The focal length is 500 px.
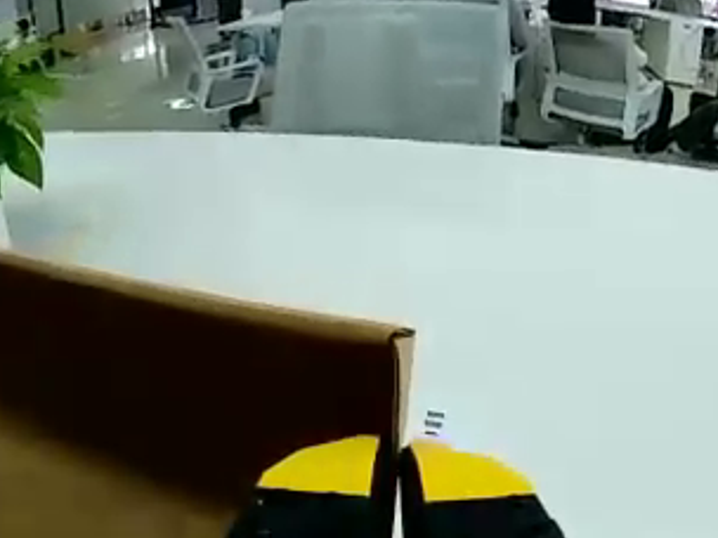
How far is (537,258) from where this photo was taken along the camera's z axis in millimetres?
536

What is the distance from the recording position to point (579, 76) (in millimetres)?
2062

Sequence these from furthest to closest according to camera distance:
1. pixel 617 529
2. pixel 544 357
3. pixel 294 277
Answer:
pixel 294 277 > pixel 544 357 > pixel 617 529

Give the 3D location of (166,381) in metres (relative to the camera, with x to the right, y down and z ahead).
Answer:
(-0.065, 0.039, 0.156)

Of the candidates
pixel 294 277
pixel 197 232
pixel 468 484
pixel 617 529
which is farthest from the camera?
pixel 197 232

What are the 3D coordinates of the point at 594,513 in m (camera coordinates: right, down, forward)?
(0.156, 0.171, 0.281)

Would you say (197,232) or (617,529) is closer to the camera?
(617,529)

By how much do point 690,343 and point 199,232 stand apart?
586 mm

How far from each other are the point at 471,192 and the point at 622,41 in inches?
69.62

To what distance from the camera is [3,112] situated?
0.49 metres

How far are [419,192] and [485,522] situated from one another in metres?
0.63

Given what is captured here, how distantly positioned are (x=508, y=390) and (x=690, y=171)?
2.049 feet

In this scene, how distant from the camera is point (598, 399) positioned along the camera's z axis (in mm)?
364

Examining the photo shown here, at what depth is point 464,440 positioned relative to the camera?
349 millimetres

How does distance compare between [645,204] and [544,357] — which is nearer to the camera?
[544,357]

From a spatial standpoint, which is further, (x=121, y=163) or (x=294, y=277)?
(x=121, y=163)

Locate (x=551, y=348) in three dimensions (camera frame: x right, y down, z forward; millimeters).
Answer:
(171, 74, 419)

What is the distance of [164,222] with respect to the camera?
0.66m

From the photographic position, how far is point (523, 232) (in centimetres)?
58.5

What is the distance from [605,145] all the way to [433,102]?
178.6 centimetres

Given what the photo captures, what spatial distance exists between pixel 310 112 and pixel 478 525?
93.7cm

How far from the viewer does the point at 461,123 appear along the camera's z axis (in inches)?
34.21

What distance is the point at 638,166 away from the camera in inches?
29.04
